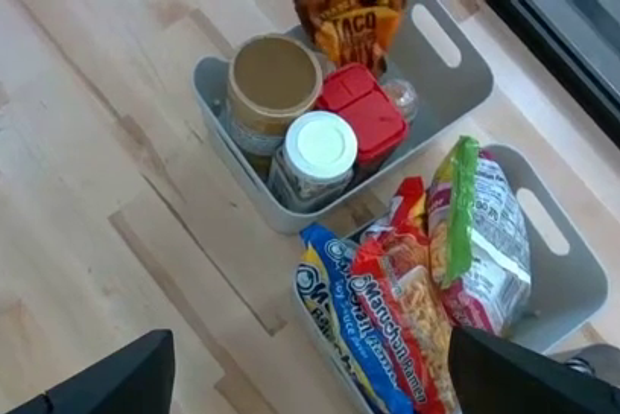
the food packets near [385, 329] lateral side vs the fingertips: Right.
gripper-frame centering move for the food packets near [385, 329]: Right by 0.05 meters; down by 0.08 meters.
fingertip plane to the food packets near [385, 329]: 0.17 meters.
